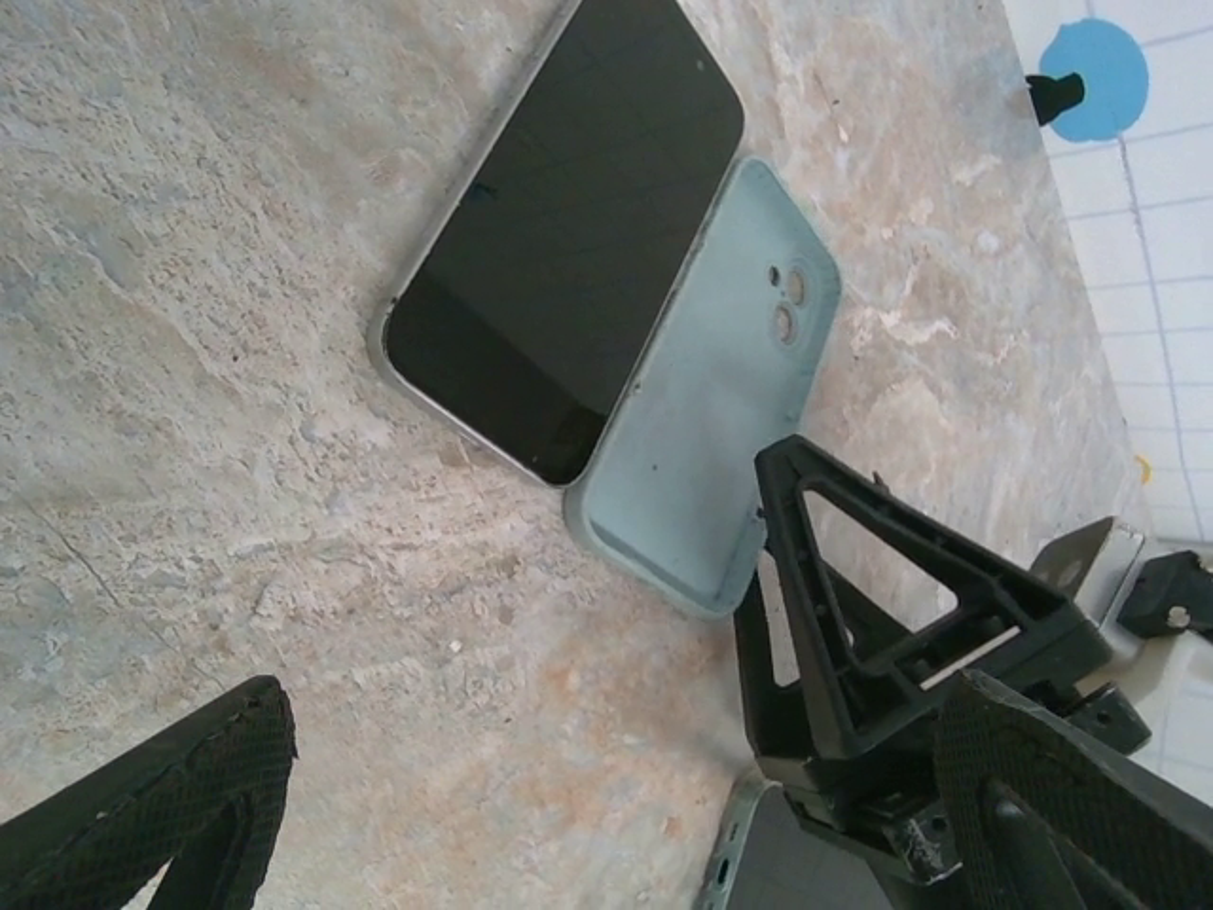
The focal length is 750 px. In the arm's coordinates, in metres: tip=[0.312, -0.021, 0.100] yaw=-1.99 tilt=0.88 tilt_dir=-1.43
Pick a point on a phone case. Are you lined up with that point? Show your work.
Phone case: at (709, 446)
Where the gripper would land if lowered straight down: (307, 595)
Gap right in the image ≈ 0.140 m
Gap up in the image ≈ 0.027 m
Image right, in the arm's axes = (cos(yaw), sin(yaw)) = (cos(-1.99), sin(-1.99)) = (-0.407, -0.913)
Image up, in the arm's axes = (-sin(yaw), cos(yaw)) = (0.913, -0.407)
Move = gap right × image right + gap up × image up = 0.140 × (-0.407, -0.913) + 0.027 × (0.913, -0.407) = (-0.032, -0.139) m
Target = tip + move = (0.312, -0.021) + (-0.032, -0.139) = (0.280, -0.160) m
Length of the move = √((-0.032)² + (-0.139)²) = 0.143 m
Lined up (within 0.02 m)? 0.143 ≥ 0.02, so no
